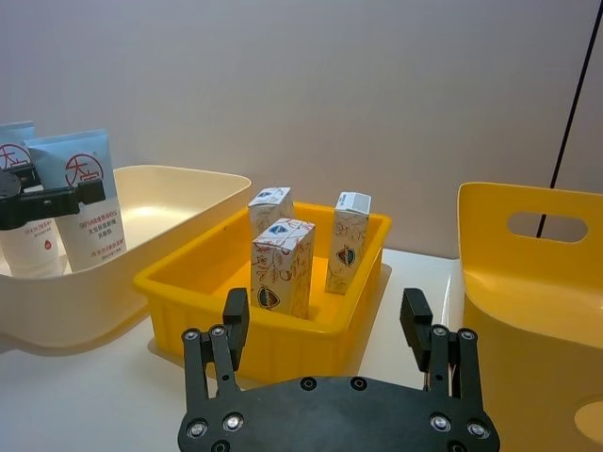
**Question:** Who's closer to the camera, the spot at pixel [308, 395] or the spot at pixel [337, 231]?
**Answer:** spot at pixel [308, 395]

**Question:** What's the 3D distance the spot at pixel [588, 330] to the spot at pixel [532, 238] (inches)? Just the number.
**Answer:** 4.3

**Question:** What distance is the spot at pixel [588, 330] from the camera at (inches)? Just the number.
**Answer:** 14.5

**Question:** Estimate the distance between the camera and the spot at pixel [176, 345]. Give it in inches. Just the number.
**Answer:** 12.3

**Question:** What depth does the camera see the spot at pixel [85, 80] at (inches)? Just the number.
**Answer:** 24.4

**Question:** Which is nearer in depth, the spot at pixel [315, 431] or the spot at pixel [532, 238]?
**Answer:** spot at pixel [315, 431]

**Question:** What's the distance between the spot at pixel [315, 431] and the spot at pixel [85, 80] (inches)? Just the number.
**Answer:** 27.8

